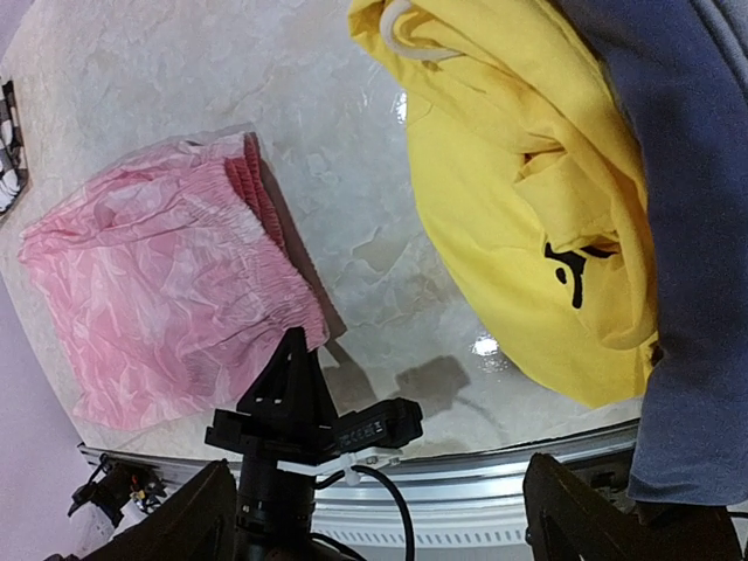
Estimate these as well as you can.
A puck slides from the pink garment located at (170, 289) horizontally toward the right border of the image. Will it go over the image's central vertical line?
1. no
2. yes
2
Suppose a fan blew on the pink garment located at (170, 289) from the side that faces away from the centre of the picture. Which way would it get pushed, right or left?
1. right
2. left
1
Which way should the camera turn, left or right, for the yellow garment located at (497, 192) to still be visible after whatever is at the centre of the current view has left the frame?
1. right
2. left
1
